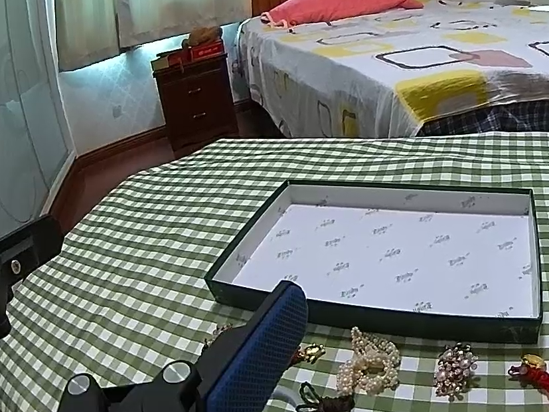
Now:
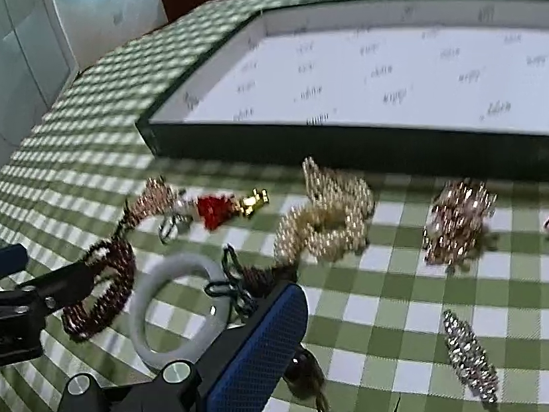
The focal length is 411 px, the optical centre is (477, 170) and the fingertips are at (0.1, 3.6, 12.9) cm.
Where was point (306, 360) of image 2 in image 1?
out of view
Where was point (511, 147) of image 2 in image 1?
[486, 325]
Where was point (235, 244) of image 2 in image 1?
[307, 380]
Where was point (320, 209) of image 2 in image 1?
[366, 361]
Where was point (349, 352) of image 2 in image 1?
out of view
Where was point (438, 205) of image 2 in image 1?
[442, 360]
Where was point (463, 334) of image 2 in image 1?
out of view
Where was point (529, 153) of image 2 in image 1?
[497, 328]
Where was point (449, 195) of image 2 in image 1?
[448, 354]
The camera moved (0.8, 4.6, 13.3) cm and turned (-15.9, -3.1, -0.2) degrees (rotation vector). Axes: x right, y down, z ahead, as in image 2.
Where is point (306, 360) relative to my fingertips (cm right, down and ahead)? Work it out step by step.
In image 1: out of view, so can't triangulate
Estimated depth ≈ 14.3 cm
Right of the camera ≈ -6.9 cm
Down from the camera ≈ 7.7 cm
From the fingertips = (right, down, depth) - fingertips = (-6.9, 7.7, 14.3) - (0.1, 3.6, 12.9) = (-7.0, 4.1, 1.4) cm
If I closed now, would that point be between the fingertips? no
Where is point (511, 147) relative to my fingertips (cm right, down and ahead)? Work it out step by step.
In image 1: (486, 325)
Lens distortion: too large to triangulate
Estimated depth ≈ 20.8 cm
Right of the camera = (x - centre x) · depth / focal length = (511 - 477) · 20.8 / 411 = 1.7 cm
Down from the camera = (y - centre y) · depth / focal length = (147 - 170) · 20.8 / 411 = -1.2 cm
From the fingertips = (right, down, depth) - fingertips = (1.7, -1.2, 20.8) - (0.1, 3.6, 12.9) = (1.6, -4.8, 7.9) cm
If I closed now, would that point be between the fingertips? no
